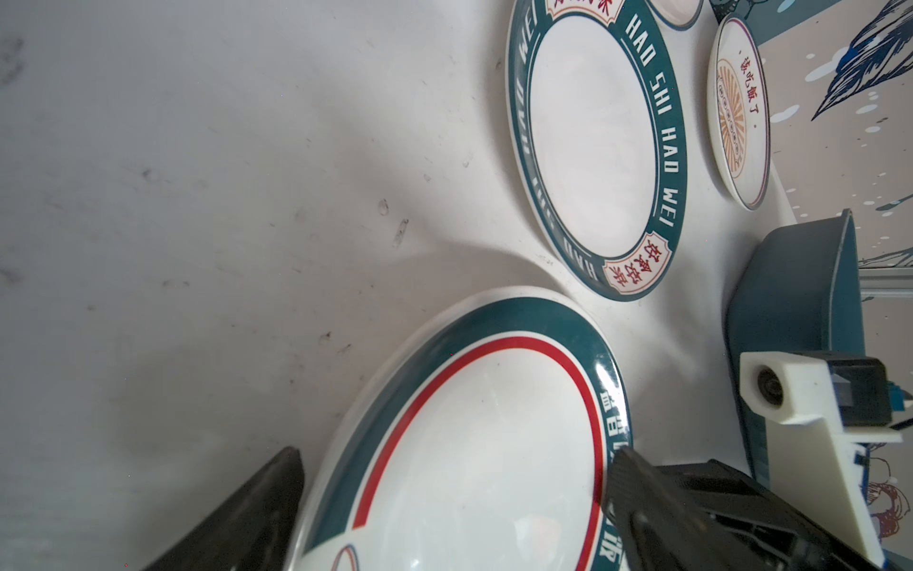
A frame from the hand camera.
The left/right gap between the gripper fingers and the plate at 480,437 measures 1.2 cm right.
Looking through the camera, the plate at 480,437 is about 13.1 cm away.
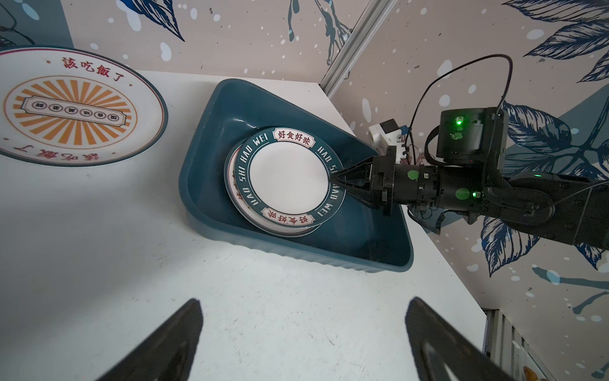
The left/right gap between the gripper fingers and the plate at 85,113 measures 26.5 cm left.
Looking through the camera, the plate at 85,113 is about 26.3 cm away.
